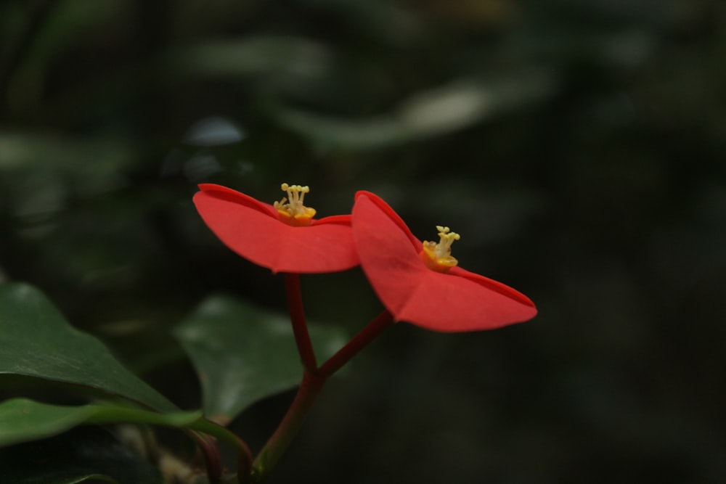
1. Which one is deeper in the image, the green leaf @ (245,353) or the surface at (288,241)?
green leaf @ (245,353)
2. What's the distance from my viewpoint to the flower center @ (440,251), in mm? Leave out the unit.
153
3. Distance from camera to the red flower @ (428,276): does it exceed 100 millimeters? True or false?
true
4. Determine the distance from the thin red stalk @ (299,322) to the red flower @ (428,276). Report lengths in mm. Leave out the unit.
21
5. Is the surface at (39,325) further away from the camera than the surface at (428,292)? True or false?
true
